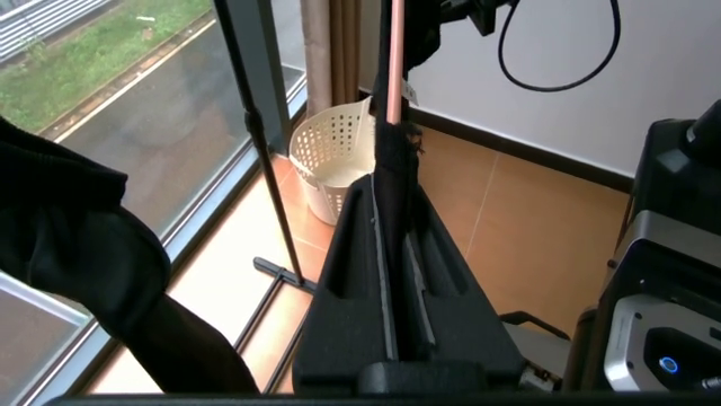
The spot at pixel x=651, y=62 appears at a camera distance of 113 cm.
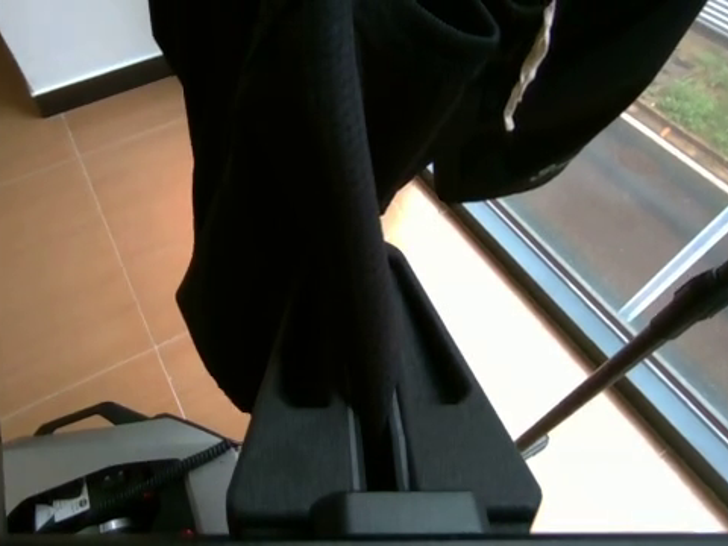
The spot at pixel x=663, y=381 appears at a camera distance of 117 cm.
